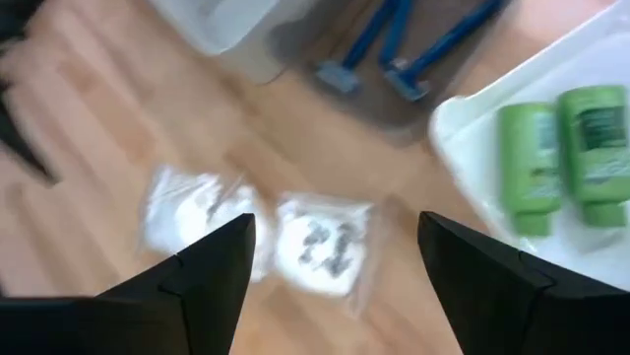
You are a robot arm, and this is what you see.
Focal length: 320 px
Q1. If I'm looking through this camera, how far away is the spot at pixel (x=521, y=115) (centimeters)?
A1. 23.6 cm

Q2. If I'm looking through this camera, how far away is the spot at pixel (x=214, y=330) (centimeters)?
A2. 7.4 cm

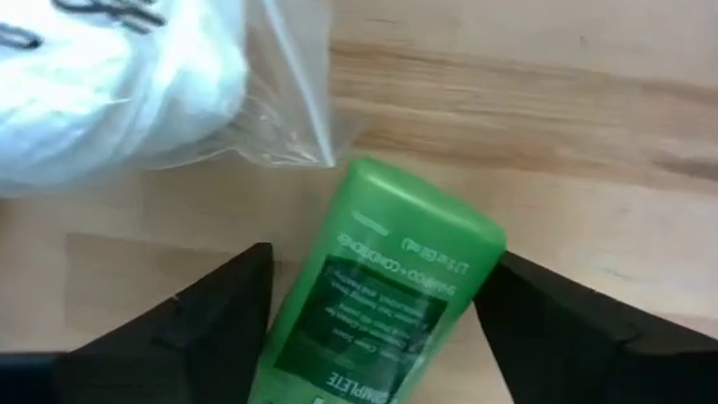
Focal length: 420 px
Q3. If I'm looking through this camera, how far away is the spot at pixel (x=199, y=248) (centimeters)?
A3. 9.8 cm

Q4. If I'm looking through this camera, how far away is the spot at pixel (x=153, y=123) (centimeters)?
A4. 6.4 cm

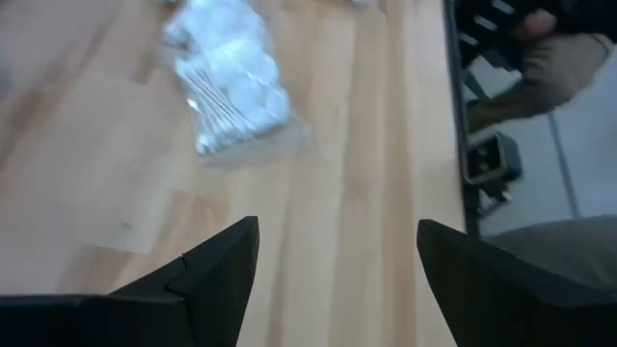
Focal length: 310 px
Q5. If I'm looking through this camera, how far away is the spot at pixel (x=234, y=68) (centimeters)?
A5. 25.1 cm

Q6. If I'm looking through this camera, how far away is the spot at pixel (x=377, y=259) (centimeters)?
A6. 26.7 cm

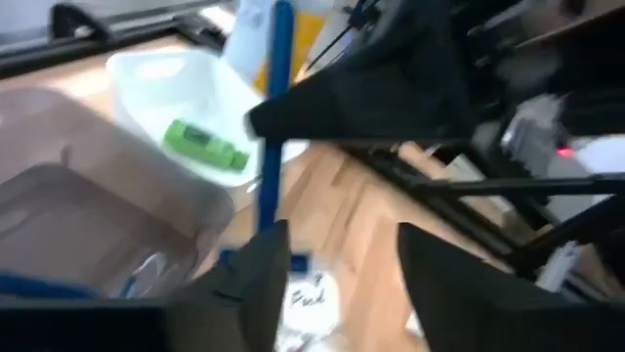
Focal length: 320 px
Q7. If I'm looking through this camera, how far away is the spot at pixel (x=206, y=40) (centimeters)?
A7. 53.8 cm

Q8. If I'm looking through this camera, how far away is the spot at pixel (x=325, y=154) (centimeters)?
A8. 52.2 cm

